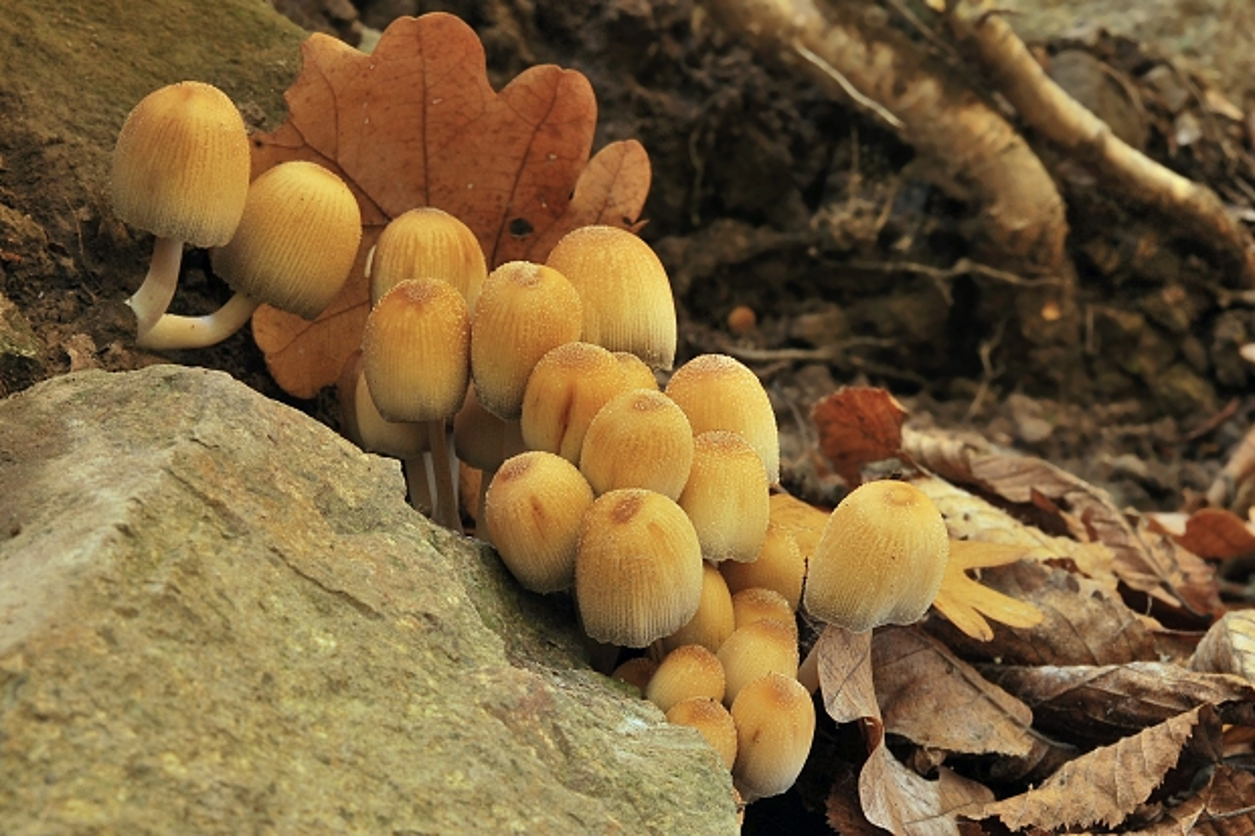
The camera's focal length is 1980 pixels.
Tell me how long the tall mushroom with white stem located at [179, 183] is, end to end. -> approx. 3.9 centimetres
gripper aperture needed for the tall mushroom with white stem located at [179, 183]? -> approx. 1.9 centimetres
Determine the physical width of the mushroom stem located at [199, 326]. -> approx. 0.5 centimetres
